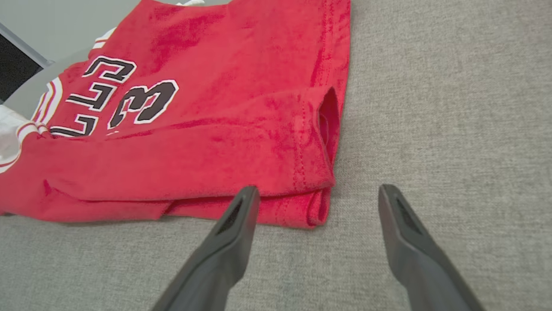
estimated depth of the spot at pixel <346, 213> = 135 mm
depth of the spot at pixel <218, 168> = 157 mm
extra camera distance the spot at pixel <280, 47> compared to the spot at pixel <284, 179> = 60 mm
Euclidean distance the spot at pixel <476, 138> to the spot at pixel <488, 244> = 48 mm
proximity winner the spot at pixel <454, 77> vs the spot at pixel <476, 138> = the spot at pixel <476, 138>
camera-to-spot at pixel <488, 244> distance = 103 mm
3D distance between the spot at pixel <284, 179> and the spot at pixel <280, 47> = 103 mm
